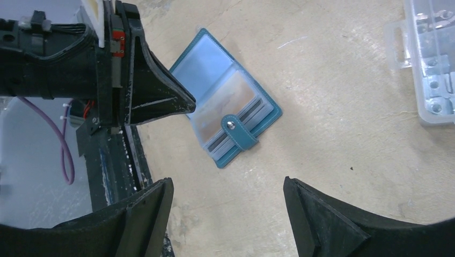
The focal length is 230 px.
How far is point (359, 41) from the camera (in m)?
0.235
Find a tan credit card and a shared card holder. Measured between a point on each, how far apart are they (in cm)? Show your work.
Tan credit card: at (234, 95), depth ~ 28.0 cm
Shared card holder: at (237, 111), depth ~ 26.8 cm
Gap across the image ~ 2.1 cm
Depth gap = 28.0 - 26.8 = 1.2 cm
Straight-line distance = sqrt(gap across the image**2 + depth gap**2) = sqrt(2.1**2 + 1.2**2) = 2.4 cm
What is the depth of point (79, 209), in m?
0.426
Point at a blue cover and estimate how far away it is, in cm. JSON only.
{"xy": [243, 136], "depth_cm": 25.2}
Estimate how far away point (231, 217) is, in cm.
27.1
